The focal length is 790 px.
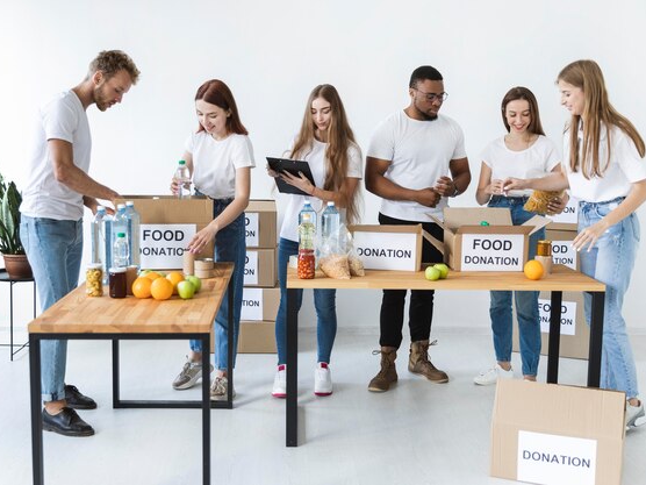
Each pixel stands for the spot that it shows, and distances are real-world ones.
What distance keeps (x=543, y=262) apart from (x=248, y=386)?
1637mm

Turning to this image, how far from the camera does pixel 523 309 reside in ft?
12.7

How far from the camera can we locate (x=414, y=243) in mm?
3179

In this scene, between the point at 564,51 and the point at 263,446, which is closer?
the point at 263,446

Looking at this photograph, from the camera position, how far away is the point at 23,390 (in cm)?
386

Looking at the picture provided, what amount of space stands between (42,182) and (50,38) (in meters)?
2.02

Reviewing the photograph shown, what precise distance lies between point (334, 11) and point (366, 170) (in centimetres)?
151

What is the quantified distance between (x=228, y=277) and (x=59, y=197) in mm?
751

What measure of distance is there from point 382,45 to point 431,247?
1738mm

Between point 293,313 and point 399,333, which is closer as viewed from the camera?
point 293,313

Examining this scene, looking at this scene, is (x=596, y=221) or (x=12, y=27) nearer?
(x=596, y=221)

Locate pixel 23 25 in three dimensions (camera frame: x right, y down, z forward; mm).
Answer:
(-1809, -1314, 4790)

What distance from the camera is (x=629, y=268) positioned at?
10.4 feet

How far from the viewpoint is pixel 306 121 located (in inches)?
143

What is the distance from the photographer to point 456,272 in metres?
3.18

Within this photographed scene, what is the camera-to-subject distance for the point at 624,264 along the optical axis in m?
3.16

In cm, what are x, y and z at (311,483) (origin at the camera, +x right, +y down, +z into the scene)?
(-4, 87, 285)

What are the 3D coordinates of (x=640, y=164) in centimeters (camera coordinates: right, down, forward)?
(123, -30, 305)

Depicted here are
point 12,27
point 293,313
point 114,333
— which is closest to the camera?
point 114,333

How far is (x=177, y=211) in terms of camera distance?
3.19 metres

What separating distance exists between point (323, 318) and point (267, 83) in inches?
71.9

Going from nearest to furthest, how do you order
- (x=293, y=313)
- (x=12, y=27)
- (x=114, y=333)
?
(x=114, y=333) → (x=293, y=313) → (x=12, y=27)

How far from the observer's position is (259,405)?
3677 millimetres
